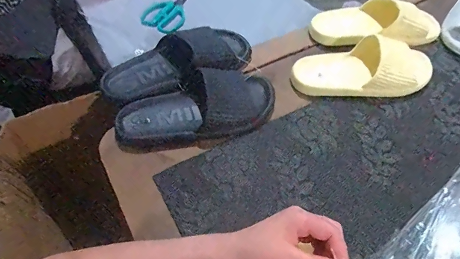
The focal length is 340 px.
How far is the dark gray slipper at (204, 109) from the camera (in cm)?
58.6
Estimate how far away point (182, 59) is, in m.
0.59
